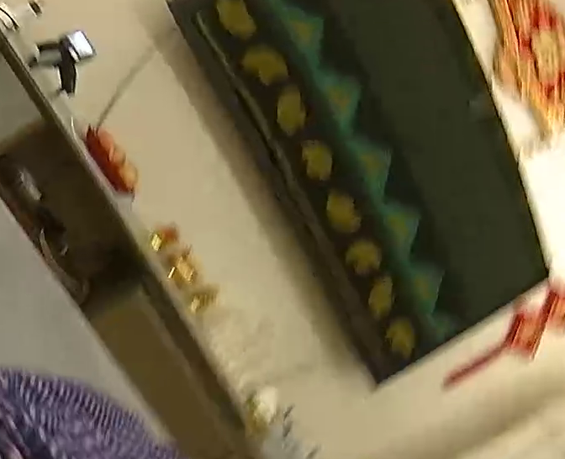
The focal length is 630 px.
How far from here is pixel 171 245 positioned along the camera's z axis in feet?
6.014

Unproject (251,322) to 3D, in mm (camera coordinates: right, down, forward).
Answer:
(-95, 288, 1940)

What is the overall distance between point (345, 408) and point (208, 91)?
1.149 metres

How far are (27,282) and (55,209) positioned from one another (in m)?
1.199

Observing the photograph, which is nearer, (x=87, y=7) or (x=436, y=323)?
(x=87, y=7)

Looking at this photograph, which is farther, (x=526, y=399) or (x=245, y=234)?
(x=526, y=399)

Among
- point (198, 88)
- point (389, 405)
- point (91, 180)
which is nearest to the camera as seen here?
point (91, 180)

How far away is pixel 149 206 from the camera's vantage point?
1.808 meters

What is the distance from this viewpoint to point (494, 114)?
1.946 metres

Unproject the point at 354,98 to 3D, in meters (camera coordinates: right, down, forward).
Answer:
(0.217, -0.384, 1.805)

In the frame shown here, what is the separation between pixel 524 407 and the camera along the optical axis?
2.342m

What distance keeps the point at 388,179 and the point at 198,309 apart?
708mm

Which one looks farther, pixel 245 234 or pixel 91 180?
pixel 245 234

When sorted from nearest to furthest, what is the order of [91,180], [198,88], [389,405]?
[91,180] → [198,88] → [389,405]

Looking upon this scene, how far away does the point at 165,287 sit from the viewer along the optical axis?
5.205 feet

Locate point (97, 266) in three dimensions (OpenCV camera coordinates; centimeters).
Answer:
(-49.3, 9.4, 162.8)

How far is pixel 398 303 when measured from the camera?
1993mm

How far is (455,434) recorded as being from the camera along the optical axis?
7.457 feet

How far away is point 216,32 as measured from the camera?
1.662 metres

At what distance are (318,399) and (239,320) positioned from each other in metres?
0.431

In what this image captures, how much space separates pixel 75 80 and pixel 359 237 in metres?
0.933

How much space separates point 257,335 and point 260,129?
62.4cm

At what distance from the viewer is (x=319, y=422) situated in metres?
2.115
